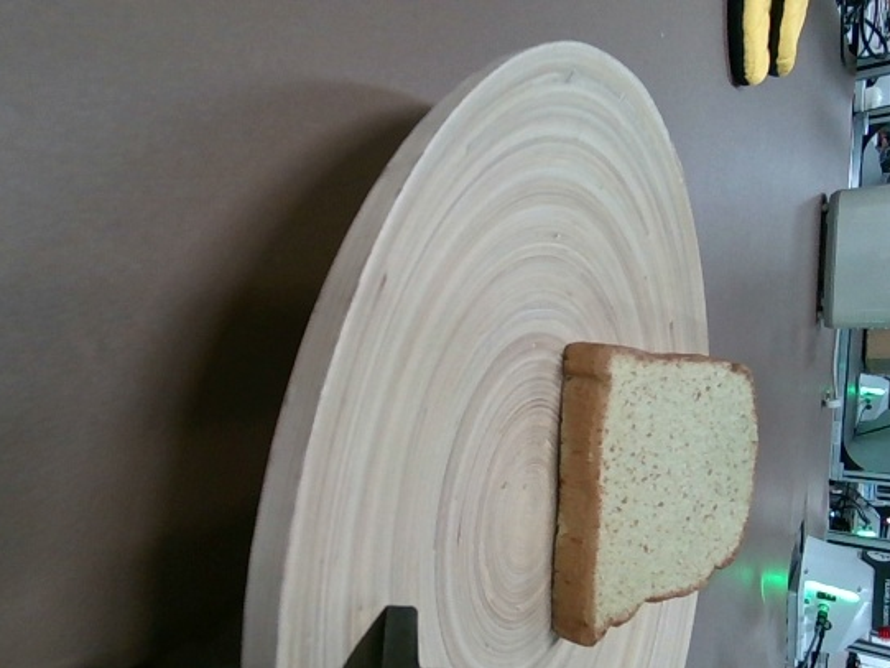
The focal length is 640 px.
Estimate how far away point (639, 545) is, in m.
0.253
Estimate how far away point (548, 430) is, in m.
0.233
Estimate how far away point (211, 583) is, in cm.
14.1
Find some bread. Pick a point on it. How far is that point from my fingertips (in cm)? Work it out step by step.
Where the fingertips would meet: pixel (358, 642), depth ~ 16.4 cm
Bread: pixel (658, 426), depth ~ 25.4 cm
Ahead = object depth - fingertip depth = 25.4 - 16.4 = 9.0 cm
Right of the fingertips ~ 11.4 cm
Down from the fingertips ~ -5.2 cm
Total distance = sqrt(ahead**2 + right**2 + down**2) = sqrt(9.0**2 + 11.4**2 + (-5.2)**2) = 15.4 cm
